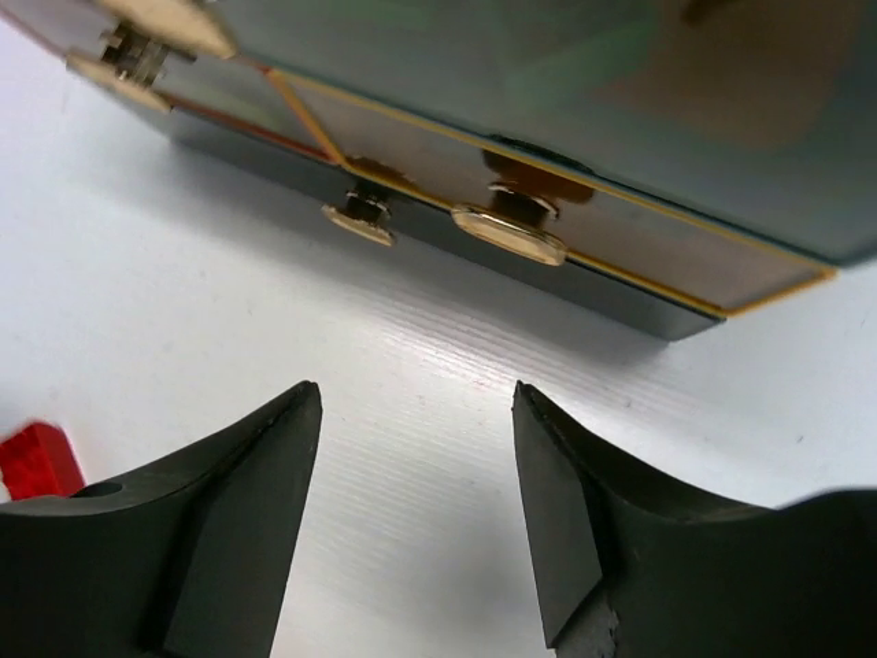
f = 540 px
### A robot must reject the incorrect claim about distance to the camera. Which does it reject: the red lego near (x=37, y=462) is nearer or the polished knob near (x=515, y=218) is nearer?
the red lego is nearer

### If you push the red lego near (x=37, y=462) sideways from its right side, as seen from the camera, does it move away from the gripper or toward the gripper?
away from the gripper

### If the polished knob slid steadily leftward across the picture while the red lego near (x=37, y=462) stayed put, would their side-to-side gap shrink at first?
yes

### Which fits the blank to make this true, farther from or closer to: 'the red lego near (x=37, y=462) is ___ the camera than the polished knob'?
farther from

